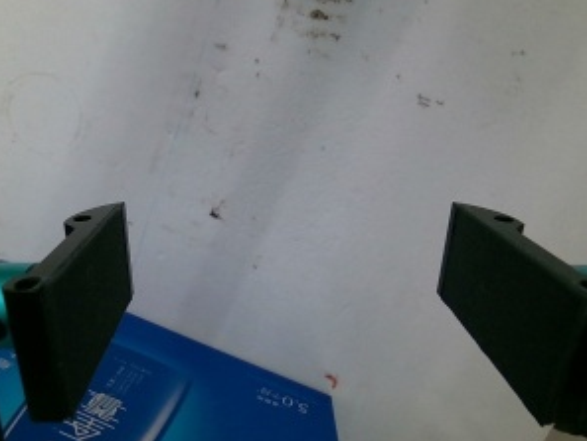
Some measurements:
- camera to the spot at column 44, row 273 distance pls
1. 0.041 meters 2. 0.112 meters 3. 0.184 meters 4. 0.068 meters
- 4. 0.068 meters
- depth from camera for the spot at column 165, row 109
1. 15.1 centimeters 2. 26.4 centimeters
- 2. 26.4 centimeters
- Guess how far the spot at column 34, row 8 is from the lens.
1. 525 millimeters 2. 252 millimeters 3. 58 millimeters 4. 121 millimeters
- 2. 252 millimeters
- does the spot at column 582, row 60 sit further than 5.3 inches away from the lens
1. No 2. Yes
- 2. Yes
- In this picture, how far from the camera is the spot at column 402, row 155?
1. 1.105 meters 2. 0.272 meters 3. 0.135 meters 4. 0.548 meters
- 2. 0.272 meters
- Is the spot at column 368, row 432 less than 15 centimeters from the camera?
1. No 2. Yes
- 1. No
